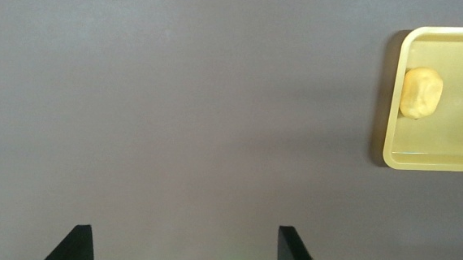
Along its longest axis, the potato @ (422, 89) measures 8.9 centimetres.
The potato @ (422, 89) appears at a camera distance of 54.2 centimetres.
